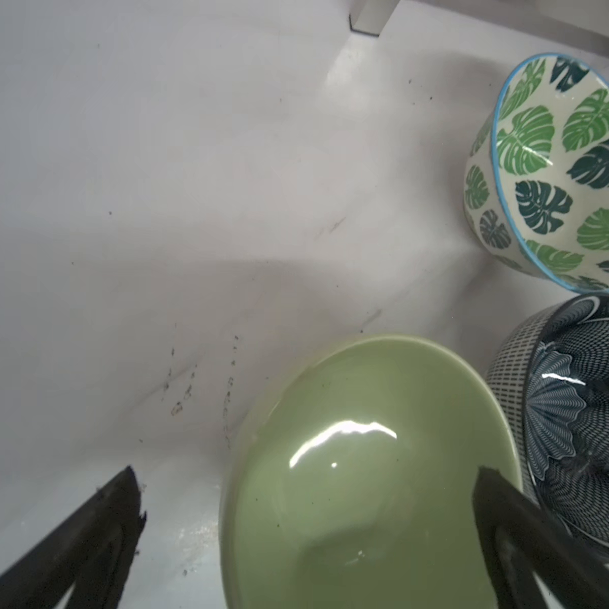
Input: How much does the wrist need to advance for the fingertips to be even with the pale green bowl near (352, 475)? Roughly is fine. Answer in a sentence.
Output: The approach depth from the fingertips to the pale green bowl near (352, 475) is about 5 cm.
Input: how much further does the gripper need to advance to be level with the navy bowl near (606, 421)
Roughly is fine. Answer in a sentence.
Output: The axial distance from the jaws to the navy bowl near (606, 421) is 8 cm.
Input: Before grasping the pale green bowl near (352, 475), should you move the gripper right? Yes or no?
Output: Yes
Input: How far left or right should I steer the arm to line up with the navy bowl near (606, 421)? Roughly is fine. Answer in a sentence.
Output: Lining my fingers up with the navy bowl near (606, 421) takes a sideways move of 18 cm to the right.
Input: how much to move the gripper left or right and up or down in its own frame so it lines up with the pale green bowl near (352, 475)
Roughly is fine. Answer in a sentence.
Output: In the tool frame, pointing the fingers straight at the pale green bowl near (352, 475) calls for a shift of 2 cm to the right and 6 cm down.
